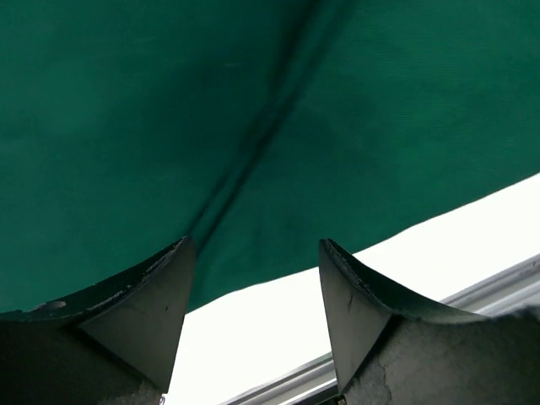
For the fingertips to be even with the cloth at pixel x=254, y=143, the arm must advance 0.069 m.
Relative to the jaws, the side-to-side position of the cloth at pixel x=254, y=143 is 0.004 m to the left.
